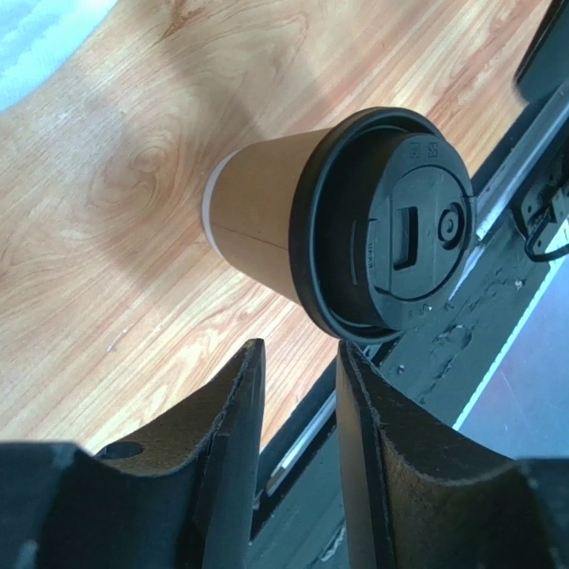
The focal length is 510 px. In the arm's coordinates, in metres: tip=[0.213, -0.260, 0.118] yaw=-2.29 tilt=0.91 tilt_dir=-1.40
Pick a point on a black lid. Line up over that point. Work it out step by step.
Black lid: pixel (381, 224)
Spot straight below the gripper: (147, 289)
Error right in the image: about 0.039 m
Error up in the image: about 0.036 m
Image right, in the arm's axes = (cos(yaw), sin(yaw)) = (cos(-2.29), sin(-2.29)) = (-0.659, -0.752)
Image up, in the arm's axes = (-sin(yaw), cos(yaw)) = (0.752, -0.659)
Move = error right * image right + error up * image up = 0.039 * (-0.659, -0.752) + 0.036 * (0.752, -0.659) = (0.001, -0.053) m
Goal = tip + move = (0.213, -0.260) + (0.001, -0.053) = (0.214, -0.313) m
Length of the move = sqrt(0.001^2 + (-0.053)^2) = 0.053 m
Lined up before the move (within 0.02 m)? 0.053 >= 0.02, so no
